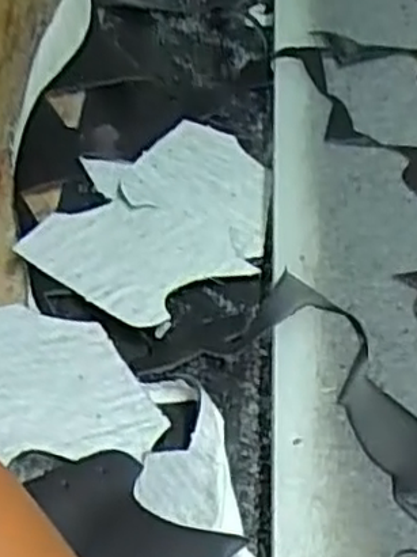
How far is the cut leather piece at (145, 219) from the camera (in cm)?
56.0
